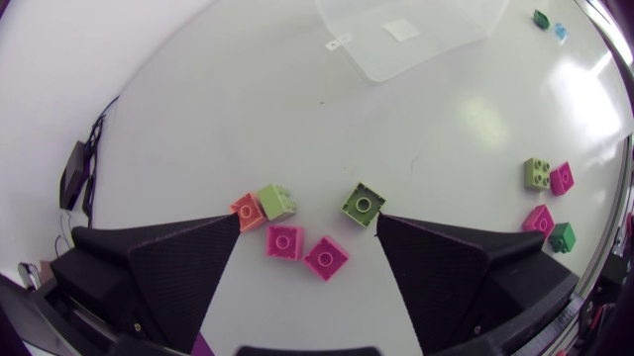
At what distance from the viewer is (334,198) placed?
22.1 cm

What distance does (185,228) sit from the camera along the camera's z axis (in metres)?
0.06

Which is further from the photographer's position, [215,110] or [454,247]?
[215,110]

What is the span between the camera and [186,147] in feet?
0.98

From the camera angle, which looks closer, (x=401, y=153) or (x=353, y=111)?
(x=401, y=153)

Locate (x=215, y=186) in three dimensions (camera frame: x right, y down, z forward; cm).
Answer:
(-11.6, 3.2, 26.4)

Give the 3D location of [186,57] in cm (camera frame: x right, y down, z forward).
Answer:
(-24.5, -21.0, 37.3)

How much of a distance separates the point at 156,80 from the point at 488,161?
59.4cm

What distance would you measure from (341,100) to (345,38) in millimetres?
104

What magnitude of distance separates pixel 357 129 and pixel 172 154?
0.27 meters

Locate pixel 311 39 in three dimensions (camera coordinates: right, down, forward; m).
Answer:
(0.005, -0.176, 0.290)

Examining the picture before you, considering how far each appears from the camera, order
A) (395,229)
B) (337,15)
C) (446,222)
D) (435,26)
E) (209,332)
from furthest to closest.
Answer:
(337,15)
(435,26)
(209,332)
(446,222)
(395,229)

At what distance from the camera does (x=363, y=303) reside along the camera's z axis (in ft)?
0.60

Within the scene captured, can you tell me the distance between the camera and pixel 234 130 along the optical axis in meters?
0.28

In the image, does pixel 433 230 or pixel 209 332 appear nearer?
pixel 433 230

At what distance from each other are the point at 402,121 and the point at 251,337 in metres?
0.30

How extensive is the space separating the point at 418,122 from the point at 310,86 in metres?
0.14

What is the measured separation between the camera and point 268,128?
0.27 meters

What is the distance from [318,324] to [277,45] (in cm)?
36.6

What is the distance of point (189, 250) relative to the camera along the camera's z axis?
0.06 m

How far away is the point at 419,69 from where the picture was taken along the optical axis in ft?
0.77

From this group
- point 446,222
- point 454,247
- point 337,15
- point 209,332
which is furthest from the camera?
point 337,15

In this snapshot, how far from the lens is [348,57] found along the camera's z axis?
0.26 metres
